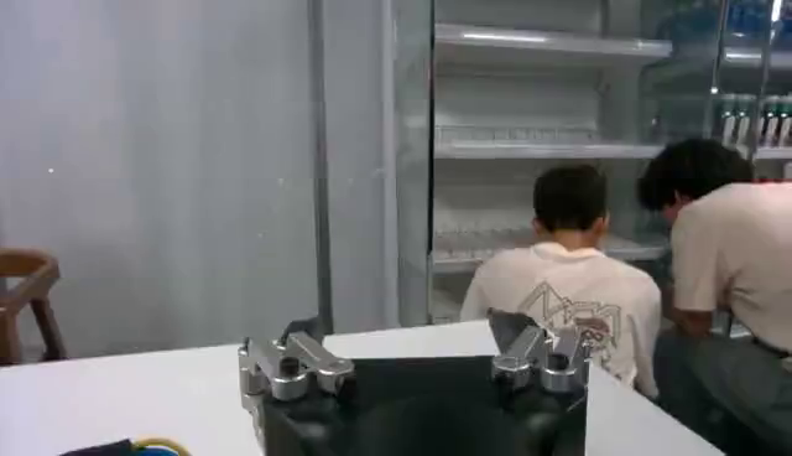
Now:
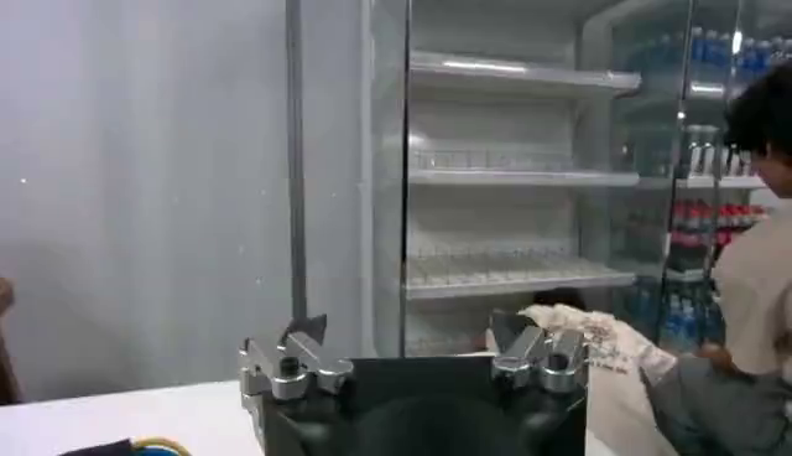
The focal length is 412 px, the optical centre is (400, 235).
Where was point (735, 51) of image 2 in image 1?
[775, 14]
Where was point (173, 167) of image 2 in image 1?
[202, 149]
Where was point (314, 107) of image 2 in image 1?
[337, 85]
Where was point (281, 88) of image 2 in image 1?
[304, 67]
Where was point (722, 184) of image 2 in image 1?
[756, 155]
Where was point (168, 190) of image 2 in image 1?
[198, 171]
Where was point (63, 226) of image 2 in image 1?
[101, 207]
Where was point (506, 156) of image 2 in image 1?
[531, 131]
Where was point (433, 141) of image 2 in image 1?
[458, 117]
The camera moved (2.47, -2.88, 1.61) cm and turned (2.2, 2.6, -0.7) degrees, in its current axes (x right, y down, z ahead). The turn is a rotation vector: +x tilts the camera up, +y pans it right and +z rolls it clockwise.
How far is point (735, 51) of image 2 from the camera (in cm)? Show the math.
In image 1: (775, 14)
Lens distortion: small
With the camera's turn undone = (775, 14) rotated by (-2.2, -2.6, 0.7) degrees = (738, 46)
Disparity in y = 46 - 51 = -5 px, too small to triangulate
Depth by eye ~ 154.0 cm
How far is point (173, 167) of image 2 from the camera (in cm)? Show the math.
In image 1: (202, 149)
Lens distortion: small
With the camera's turn undone = (202, 149) rotated by (-2.2, -2.6, 0.7) degrees = (181, 161)
Disparity in x = 181 - 173 = 8 px, too small to triangulate
Depth by eye ~ 168.3 cm
